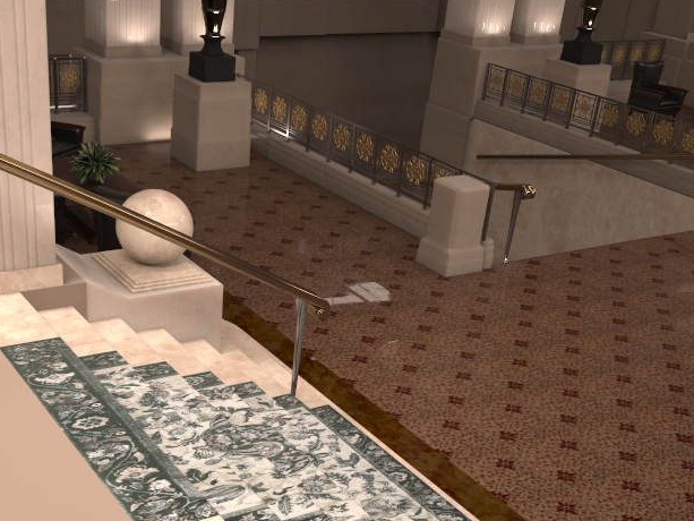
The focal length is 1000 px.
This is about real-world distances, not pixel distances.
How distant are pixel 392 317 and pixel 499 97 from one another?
327 inches

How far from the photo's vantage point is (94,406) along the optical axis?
4.59 metres

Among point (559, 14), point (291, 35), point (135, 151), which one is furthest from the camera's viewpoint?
point (291, 35)

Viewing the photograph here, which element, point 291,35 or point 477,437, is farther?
point 291,35

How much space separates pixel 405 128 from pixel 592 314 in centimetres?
1621

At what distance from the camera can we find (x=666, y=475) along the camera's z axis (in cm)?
644

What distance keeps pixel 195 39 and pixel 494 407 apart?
764 centimetres

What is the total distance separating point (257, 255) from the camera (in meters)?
9.42

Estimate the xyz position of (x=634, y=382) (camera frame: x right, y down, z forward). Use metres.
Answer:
(2.18, 0.93, 7.69)

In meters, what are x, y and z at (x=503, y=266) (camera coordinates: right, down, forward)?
(1.49, 0.07, 9.79)

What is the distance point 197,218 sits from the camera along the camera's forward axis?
403 inches

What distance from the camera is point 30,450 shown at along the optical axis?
164 inches

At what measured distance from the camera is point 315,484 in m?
4.85

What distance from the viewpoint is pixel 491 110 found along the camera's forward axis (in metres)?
15.4

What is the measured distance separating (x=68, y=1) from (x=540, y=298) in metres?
12.4

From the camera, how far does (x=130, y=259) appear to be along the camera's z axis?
666 cm

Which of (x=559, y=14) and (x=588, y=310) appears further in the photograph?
(x=559, y=14)

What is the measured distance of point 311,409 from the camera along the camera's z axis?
21.2 feet

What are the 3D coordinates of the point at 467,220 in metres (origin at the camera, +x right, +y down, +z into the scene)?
(1.08, -0.35, 9.30)

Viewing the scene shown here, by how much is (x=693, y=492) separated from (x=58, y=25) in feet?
50.0

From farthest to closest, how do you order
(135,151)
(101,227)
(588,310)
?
(135,151) > (588,310) > (101,227)

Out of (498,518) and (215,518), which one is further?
(498,518)

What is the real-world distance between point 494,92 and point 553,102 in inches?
46.4
